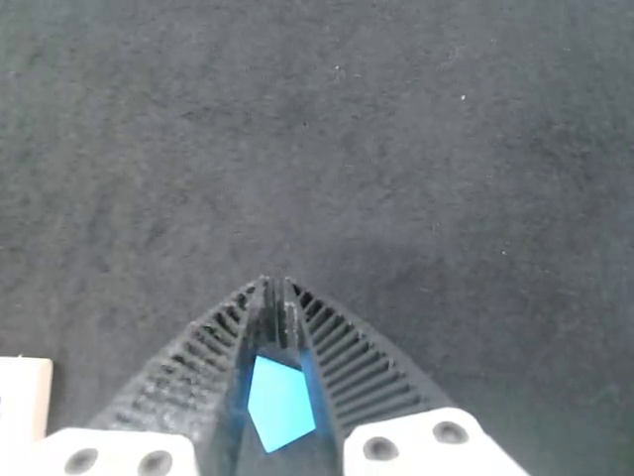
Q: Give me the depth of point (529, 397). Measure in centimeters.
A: Approx. 14.4 cm
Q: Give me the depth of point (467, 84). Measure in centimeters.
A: Approx. 16.5 cm
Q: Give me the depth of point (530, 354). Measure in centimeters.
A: Approx. 14.6 cm
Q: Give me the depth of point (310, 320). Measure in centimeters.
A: Approx. 11.2 cm
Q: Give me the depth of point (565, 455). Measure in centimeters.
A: Approx. 14.1 cm
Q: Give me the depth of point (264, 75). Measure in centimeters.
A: Approx. 16.7 cm
